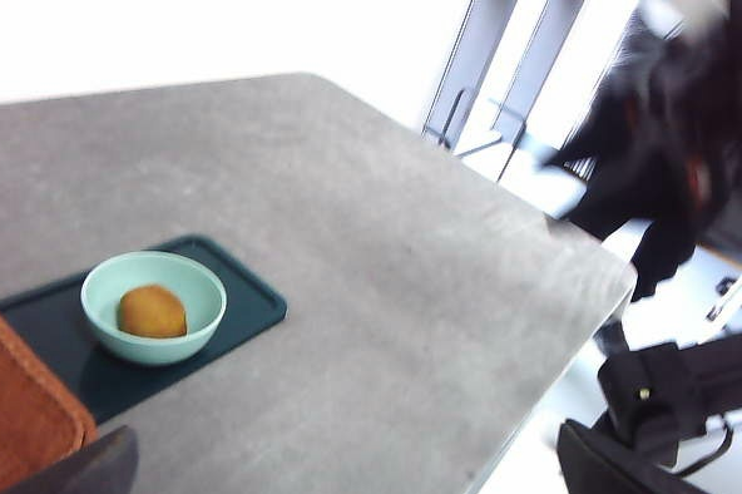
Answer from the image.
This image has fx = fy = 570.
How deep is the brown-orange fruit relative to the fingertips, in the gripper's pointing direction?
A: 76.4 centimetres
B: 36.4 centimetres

B: 36.4 centimetres

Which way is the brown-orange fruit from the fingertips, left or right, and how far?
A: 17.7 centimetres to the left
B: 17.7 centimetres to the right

A: 17.7 centimetres to the left

